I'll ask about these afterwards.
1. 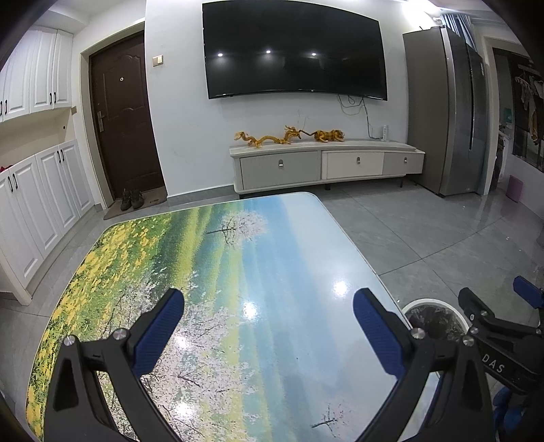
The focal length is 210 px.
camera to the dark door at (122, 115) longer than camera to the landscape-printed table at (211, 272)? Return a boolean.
true
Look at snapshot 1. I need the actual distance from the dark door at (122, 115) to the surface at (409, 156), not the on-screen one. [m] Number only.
2.949
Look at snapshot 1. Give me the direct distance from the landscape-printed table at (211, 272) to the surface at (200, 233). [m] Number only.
0.119
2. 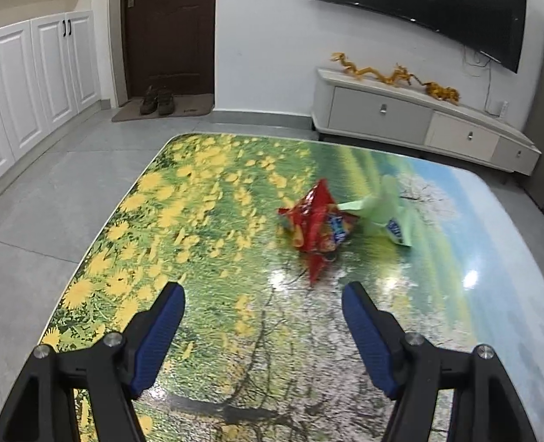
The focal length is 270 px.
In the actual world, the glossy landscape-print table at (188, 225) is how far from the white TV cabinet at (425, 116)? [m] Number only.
1.421
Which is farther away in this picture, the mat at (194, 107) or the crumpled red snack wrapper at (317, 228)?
mat
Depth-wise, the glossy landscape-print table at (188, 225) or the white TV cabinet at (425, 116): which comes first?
glossy landscape-print table
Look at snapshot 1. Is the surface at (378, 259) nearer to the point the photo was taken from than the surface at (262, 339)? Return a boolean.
false
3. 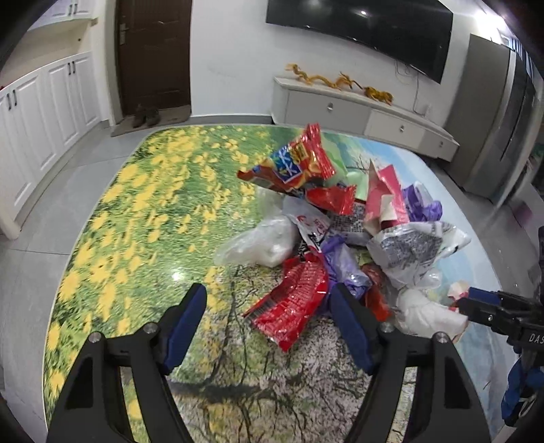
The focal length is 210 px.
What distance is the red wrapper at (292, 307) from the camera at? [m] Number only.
0.125
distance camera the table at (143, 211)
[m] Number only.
0.193
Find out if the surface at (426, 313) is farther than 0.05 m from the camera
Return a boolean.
true
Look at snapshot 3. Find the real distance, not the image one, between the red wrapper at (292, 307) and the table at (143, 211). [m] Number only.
0.177
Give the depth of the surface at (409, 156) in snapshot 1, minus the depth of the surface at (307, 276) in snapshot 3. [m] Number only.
1.382
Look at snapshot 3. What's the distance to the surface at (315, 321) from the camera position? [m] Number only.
0.140
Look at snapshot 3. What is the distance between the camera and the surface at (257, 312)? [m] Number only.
0.132
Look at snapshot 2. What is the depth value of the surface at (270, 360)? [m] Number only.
0.171
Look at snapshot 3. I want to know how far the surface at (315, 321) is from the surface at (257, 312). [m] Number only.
0.045
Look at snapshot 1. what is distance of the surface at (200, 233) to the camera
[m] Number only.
0.397
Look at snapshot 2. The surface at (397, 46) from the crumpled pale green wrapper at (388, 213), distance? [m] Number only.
1.507
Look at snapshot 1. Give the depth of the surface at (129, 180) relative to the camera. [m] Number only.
2.008
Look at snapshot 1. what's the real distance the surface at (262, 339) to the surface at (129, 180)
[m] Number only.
2.526
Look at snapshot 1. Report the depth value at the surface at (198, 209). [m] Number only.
0.487
